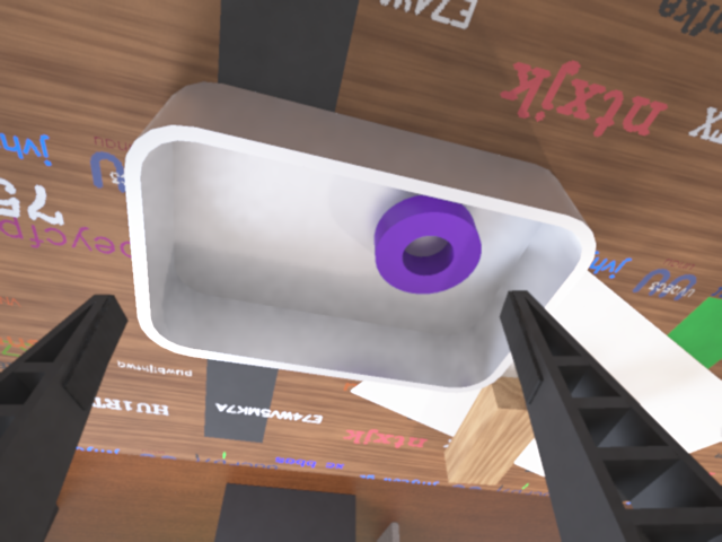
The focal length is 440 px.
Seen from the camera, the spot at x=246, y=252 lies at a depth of 29.3 centimetres.
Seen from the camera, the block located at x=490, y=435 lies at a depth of 40.0 centimetres.
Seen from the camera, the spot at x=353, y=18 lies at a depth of 20.5 centimetres.
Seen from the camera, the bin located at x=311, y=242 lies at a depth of 28.8 centimetres.
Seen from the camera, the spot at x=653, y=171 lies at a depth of 26.0 centimetres.
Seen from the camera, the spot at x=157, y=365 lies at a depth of 37.9 centimetres.
